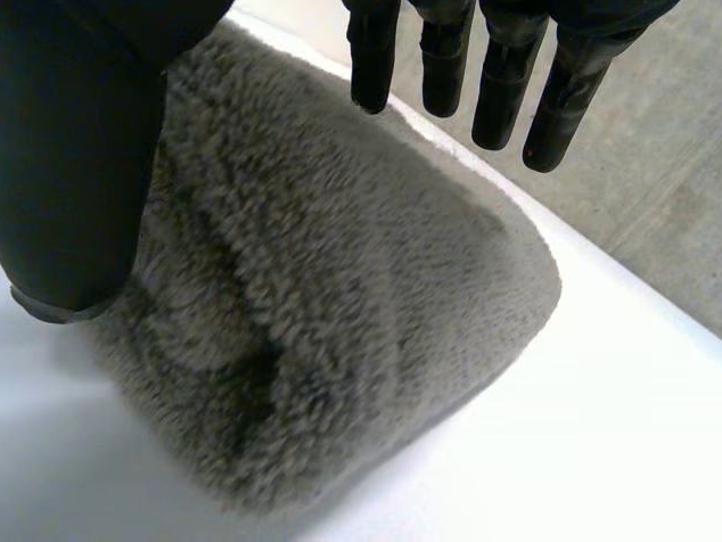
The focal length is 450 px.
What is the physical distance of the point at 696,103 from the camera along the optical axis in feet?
1.809

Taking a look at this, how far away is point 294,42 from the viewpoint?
0.717 metres

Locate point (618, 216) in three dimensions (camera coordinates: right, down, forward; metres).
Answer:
(0.353, -0.074, 0.613)

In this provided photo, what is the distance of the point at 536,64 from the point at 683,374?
1.702ft

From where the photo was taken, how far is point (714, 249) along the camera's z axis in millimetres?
549

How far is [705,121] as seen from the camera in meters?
0.548

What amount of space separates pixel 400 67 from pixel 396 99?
0.069 m

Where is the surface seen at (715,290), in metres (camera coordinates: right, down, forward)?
(0.435, 0.024, 0.551)

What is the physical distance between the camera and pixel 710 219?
550mm

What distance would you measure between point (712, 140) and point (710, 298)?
19.4 cm

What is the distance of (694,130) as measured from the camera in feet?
1.820

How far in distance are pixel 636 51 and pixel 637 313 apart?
1.288ft

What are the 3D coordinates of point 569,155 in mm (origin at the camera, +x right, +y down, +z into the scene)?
(302, -167, 647)

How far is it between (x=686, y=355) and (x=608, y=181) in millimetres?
319

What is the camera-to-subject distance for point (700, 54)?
0.546 meters

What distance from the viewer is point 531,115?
67.8 cm

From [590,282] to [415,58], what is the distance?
572 mm

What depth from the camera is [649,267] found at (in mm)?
593
